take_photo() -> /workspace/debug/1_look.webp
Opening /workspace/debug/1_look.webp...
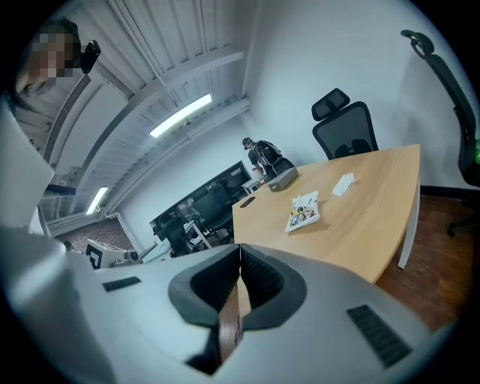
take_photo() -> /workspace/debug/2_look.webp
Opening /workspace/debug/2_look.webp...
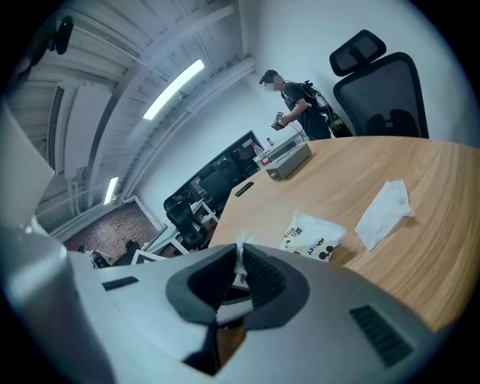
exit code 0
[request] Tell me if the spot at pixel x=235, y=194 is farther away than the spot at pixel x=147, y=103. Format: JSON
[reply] {"answer": false}
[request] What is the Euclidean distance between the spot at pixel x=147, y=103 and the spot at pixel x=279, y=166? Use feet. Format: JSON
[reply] {"answer_ft": 8.9}
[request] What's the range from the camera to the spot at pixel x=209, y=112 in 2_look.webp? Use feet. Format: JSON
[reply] {"answer_ft": 8.0}
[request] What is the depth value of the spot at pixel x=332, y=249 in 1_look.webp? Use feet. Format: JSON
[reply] {"answer_ft": 0.6}
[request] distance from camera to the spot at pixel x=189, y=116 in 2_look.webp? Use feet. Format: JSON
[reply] {"answer_ft": 6.9}
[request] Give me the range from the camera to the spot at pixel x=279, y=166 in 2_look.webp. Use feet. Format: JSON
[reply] {"answer_ft": 1.6}
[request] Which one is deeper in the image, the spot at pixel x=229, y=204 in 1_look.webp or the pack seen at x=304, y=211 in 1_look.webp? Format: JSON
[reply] {"answer": "spot at pixel x=229, y=204 in 1_look.webp"}
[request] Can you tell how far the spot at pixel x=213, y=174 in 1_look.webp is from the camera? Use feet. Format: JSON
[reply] {"answer_ft": 10.1}
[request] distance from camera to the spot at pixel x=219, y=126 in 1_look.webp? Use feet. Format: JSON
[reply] {"answer_ft": 9.6}
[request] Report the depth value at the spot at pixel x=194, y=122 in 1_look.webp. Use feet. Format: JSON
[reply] {"answer_ft": 8.0}
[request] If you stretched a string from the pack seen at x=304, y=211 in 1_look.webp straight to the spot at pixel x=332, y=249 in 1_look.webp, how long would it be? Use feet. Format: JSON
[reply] {"answer_ft": 0.5}
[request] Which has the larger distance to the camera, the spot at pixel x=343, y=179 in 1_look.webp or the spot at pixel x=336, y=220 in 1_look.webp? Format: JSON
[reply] {"answer": "spot at pixel x=343, y=179 in 1_look.webp"}
